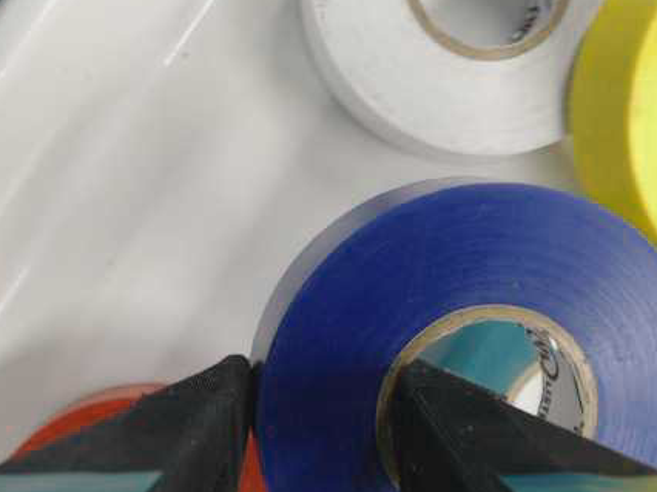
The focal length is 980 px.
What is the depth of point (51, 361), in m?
0.22
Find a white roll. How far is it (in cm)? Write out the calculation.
Position in the image: (451, 67)
Edges: (320, 68), (569, 68)
Size in the image = 569 - 320 = 249 px
Actual size ≈ 5.4 cm
Distance = focal length * actual size / size in the image = 980 * 5.4 / 249 = 21.3 cm
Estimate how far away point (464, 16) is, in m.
0.22
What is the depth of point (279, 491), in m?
0.14
